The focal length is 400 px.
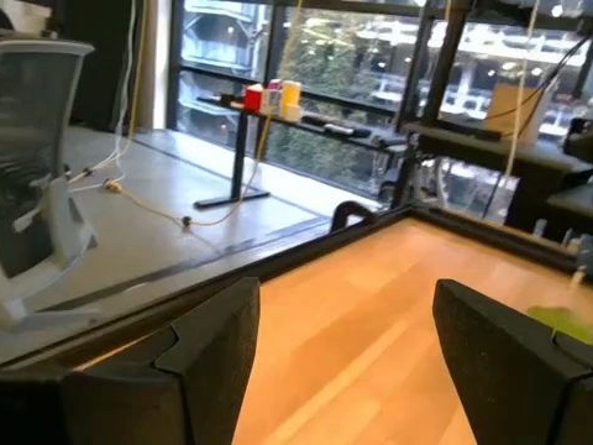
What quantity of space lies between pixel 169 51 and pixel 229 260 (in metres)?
3.244

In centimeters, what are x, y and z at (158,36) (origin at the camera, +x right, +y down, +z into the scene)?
(-149.5, -202.2, 442.0)

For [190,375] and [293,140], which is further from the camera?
[293,140]

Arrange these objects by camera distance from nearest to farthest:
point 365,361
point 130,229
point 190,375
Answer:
point 190,375
point 365,361
point 130,229

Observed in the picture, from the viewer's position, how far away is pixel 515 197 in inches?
39.37

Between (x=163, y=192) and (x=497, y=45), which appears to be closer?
(x=497, y=45)

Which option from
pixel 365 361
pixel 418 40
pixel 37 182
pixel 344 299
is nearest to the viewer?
pixel 365 361

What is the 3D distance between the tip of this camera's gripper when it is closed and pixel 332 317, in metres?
0.339

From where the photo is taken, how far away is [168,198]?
3206 mm

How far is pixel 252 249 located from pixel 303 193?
127.9 cm

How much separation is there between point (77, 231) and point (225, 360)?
140.9 cm

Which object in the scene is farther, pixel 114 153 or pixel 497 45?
pixel 114 153

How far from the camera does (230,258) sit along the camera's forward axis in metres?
2.458

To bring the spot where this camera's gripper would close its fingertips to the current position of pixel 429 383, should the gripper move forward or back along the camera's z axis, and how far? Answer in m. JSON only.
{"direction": "forward", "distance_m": 0.250}

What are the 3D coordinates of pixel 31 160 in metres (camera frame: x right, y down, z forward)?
(-0.673, -0.158, 1.042)

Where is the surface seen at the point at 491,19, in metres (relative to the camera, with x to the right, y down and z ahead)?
(0.566, -0.591, 1.137)

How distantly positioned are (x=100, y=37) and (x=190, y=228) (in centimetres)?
244.5

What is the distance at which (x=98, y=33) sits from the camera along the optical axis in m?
3.905

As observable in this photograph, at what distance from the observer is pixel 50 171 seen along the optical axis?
113.4 centimetres

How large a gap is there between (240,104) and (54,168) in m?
1.662

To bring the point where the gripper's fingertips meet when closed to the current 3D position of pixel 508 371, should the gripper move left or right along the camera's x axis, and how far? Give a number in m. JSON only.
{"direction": "right", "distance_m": 0.027}

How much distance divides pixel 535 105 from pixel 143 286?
1.839 m

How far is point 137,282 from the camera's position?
2055 millimetres

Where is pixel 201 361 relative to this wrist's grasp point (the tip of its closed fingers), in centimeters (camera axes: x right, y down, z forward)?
(-3.1, 0.4, -3.9)

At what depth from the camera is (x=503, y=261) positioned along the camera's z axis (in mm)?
674

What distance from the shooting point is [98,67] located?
4.074 meters

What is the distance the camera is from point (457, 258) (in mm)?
653
